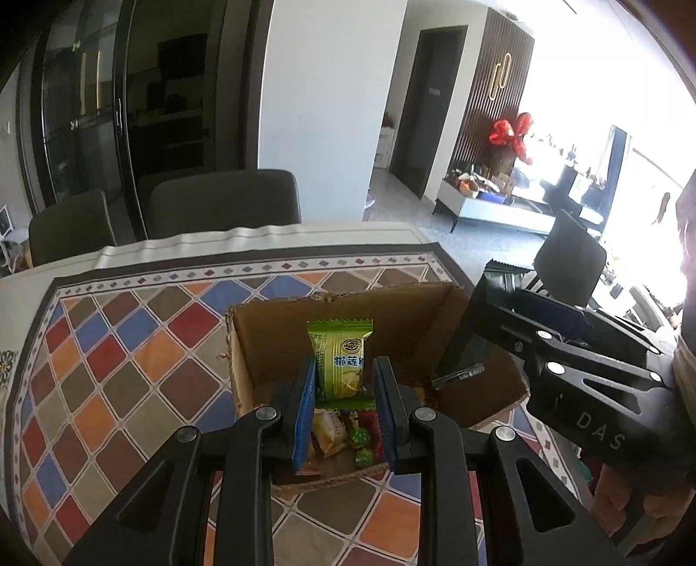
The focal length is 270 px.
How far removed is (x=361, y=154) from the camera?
1.243 m

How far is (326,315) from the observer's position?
0.809 ft

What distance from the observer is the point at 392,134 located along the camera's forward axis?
297.6cm

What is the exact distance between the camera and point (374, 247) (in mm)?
576

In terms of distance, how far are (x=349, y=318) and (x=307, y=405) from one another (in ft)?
0.556

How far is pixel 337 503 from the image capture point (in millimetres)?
226

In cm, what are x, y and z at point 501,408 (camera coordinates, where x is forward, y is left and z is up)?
(21.4, -15.5, -11.0)

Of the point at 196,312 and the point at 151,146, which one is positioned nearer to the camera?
the point at 196,312

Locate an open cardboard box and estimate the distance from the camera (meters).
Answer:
(266,344), 0.251 meters

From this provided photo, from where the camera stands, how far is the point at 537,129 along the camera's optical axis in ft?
6.263

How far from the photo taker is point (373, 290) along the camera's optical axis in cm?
24.7

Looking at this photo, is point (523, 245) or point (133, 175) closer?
point (133, 175)

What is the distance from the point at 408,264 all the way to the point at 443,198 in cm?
209.5

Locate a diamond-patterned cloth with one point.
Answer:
[109, 348]

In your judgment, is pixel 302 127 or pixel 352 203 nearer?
pixel 302 127

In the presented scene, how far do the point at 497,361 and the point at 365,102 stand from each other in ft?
4.194

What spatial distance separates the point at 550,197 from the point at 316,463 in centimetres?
395.9

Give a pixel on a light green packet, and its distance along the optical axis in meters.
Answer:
(342,362), 0.118 meters

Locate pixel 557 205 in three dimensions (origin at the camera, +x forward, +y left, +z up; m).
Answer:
(2.559, -2.810, 1.195)

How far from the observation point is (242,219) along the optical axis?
570mm
